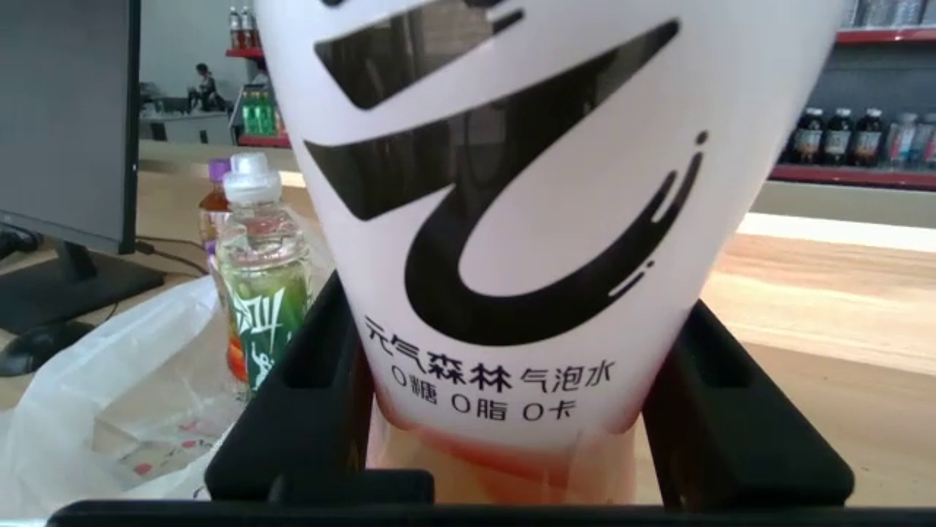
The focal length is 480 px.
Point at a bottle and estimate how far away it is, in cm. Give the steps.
Pixel: (265, 261)
Endpoints: (224, 280), (309, 261)
Apparent size = √((309 - 224)² + (280 - 261)²) = 87 px
True size ≈ 6.3 cm
Distance = focal length × true size / apparent size = 480 × 6.3 / 87 = 34.8 cm
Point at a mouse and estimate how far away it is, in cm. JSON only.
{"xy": [44, 341], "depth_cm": 50.6}
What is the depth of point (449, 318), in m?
0.065
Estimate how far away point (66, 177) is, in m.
0.548
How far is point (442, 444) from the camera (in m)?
0.086
